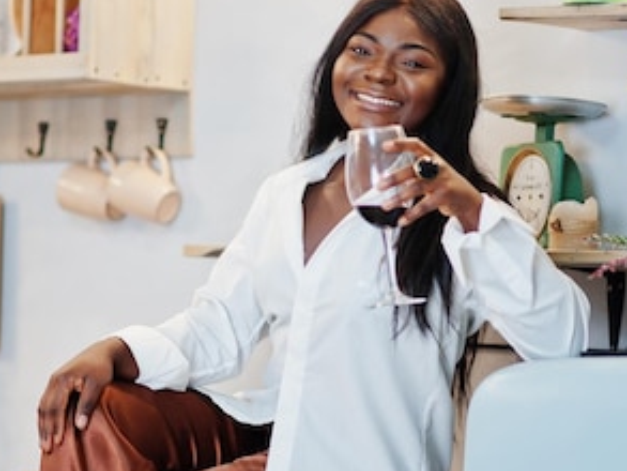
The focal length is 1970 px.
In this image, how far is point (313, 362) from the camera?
280 centimetres

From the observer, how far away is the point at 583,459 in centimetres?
243

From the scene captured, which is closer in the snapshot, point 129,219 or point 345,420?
point 345,420

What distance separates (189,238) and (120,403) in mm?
826

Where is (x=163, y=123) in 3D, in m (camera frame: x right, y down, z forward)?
(-0.28, -0.21, 3.65)

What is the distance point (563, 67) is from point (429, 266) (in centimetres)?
57

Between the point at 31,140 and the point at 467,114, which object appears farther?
the point at 31,140

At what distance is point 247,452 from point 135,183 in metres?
0.71

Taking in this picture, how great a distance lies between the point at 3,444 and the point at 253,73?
2.94ft

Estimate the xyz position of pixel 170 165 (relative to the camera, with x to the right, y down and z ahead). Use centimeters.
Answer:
(-27, -13, 365)

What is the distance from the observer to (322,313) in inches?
111

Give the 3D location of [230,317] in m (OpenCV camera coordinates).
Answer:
(-0.13, 0.13, 3.07)

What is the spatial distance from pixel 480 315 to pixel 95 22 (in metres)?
0.94

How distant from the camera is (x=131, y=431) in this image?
9.27ft

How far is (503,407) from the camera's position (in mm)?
2507

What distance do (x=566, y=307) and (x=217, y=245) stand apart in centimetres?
102

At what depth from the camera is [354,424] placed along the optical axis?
9.17ft

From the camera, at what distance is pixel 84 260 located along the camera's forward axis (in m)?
3.76

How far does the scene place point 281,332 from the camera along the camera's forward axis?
321cm

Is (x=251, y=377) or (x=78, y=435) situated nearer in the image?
(x=78, y=435)

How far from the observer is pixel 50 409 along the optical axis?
2778mm
